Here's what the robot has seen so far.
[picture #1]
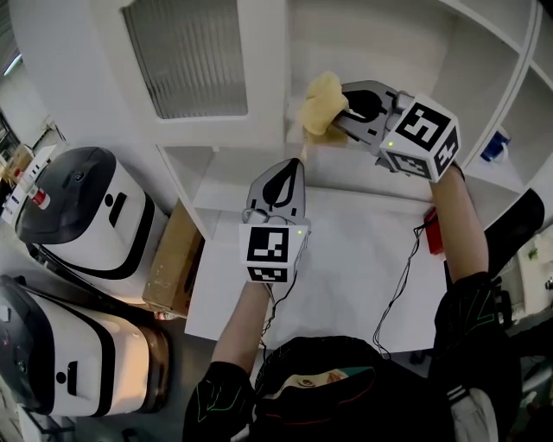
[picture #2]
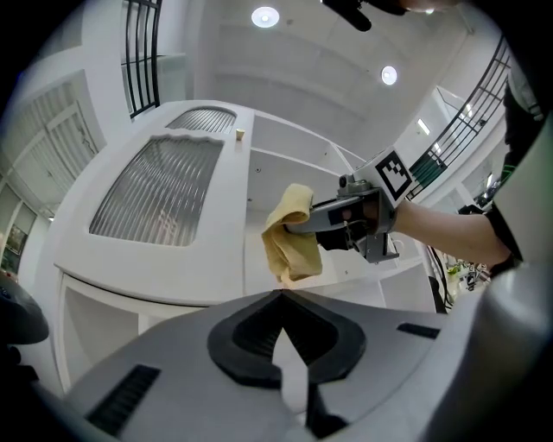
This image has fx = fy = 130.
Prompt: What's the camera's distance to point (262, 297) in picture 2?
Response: 7.7 cm

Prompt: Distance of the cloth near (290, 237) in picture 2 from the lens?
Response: 17.8 cm

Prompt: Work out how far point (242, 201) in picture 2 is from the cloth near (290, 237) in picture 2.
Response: 8.5 cm

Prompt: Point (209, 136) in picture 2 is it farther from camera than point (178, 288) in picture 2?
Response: yep

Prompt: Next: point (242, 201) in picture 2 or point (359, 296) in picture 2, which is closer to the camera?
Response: point (242, 201) in picture 2

